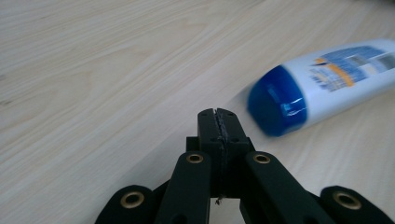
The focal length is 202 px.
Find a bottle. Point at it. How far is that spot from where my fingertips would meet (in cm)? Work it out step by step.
Where the fingertips would meet: at (215, 123), depth ≈ 11.2 cm
Bottle: at (321, 86), depth ≈ 14.6 cm
Ahead = object depth - fingertip depth = 14.6 - 11.2 = 3.4 cm
Right of the fingertips ≈ 8.1 cm
Down from the fingertips ≈ -2.5 cm
Straight-line distance = sqrt(ahead^2 + right^2 + down^2) = sqrt(3.4^2 + 8.1^2 + (-2.5)^2) = 9.1 cm
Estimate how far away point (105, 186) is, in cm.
12.6
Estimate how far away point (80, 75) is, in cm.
16.9
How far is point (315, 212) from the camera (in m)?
0.048
